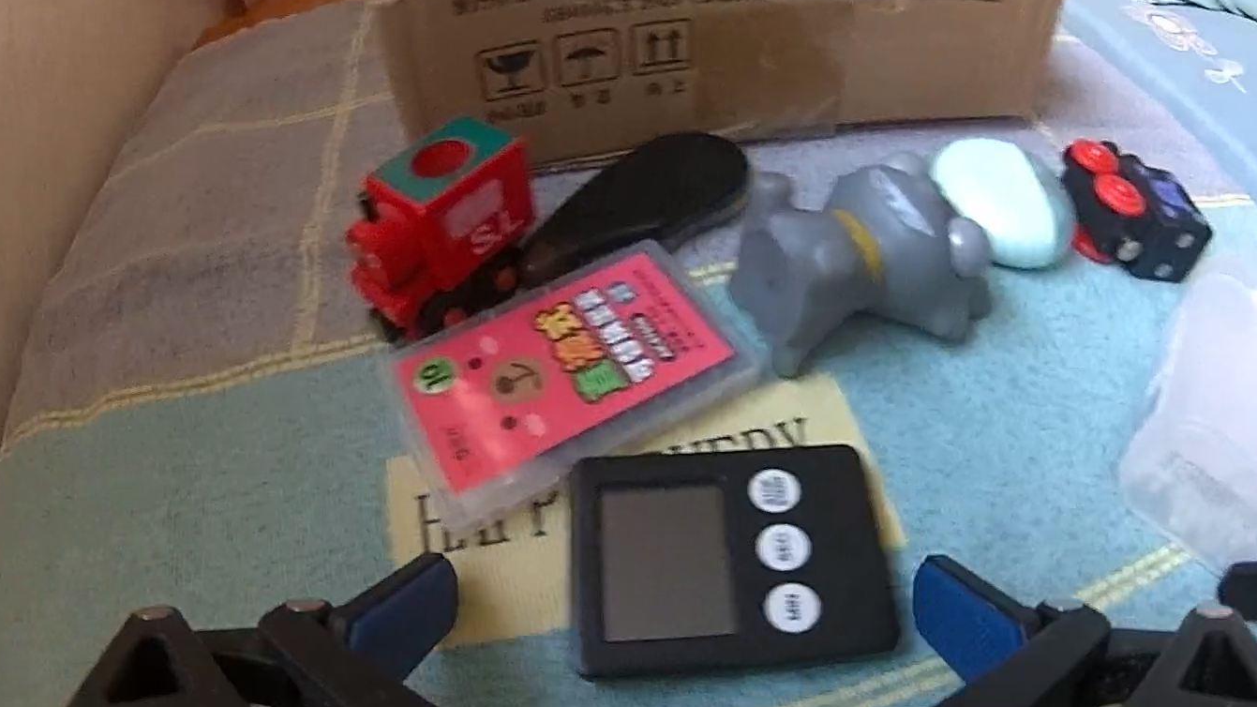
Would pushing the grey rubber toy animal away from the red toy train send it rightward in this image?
yes

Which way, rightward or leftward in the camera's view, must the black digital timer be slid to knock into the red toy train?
leftward

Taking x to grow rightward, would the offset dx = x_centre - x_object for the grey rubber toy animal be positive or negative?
negative

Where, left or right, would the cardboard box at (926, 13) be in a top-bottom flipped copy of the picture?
right

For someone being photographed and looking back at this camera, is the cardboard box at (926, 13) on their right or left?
left

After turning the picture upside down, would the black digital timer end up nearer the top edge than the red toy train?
yes

